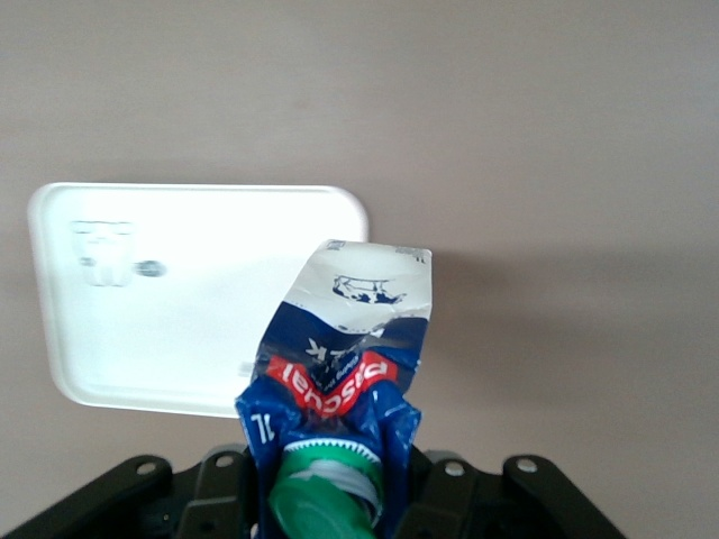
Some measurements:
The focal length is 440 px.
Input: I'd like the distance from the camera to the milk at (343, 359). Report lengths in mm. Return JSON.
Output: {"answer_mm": 126}
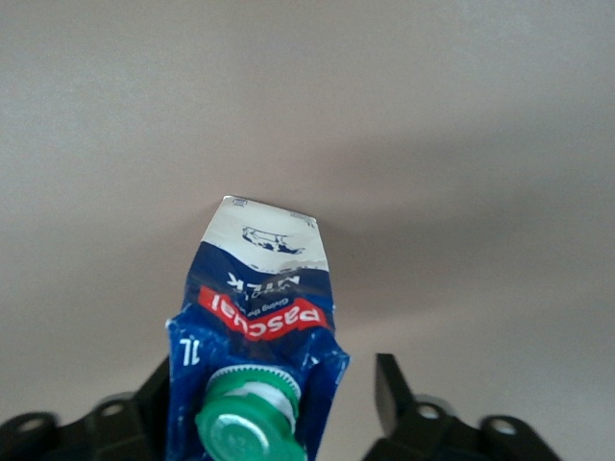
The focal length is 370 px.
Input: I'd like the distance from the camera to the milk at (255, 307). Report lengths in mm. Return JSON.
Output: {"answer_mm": 158}
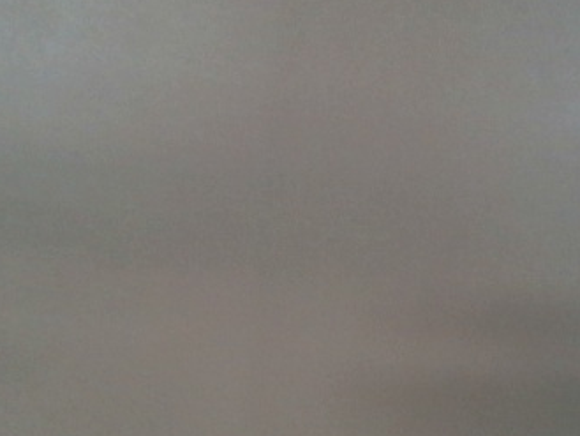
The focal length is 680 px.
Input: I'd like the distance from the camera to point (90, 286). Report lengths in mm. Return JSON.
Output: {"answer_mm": 579}
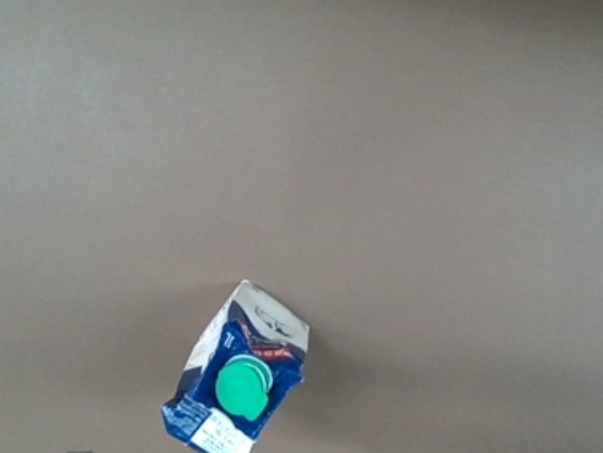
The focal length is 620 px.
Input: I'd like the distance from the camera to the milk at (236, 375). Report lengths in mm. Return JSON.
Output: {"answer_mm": 369}
